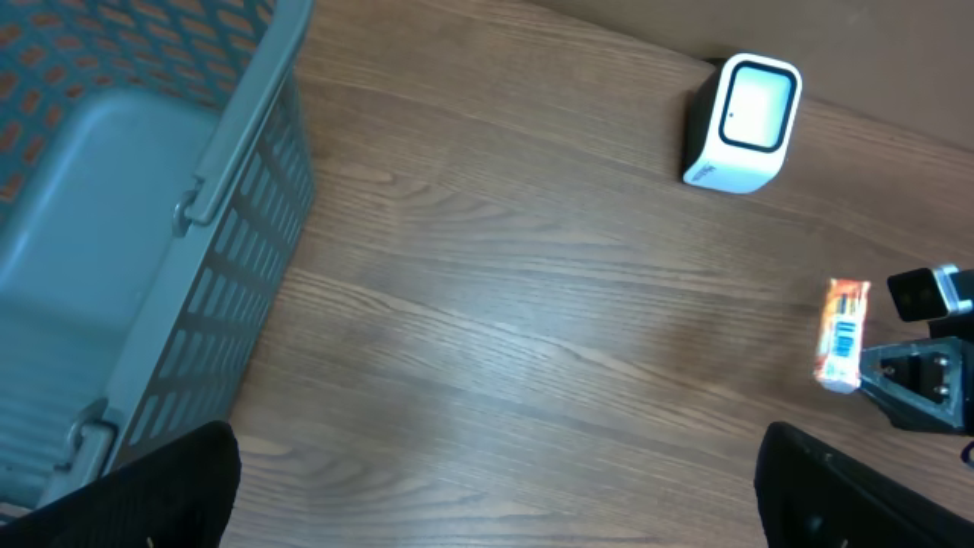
Q: What forward distance along the gripper's pointing direction separates the fingertips from the small orange packet, in inches?
A: About 9.0 inches.
Q: How far do the fingertips need to slide left or right to match up with the small orange packet, in inches?
A: About 9.8 inches to the right.
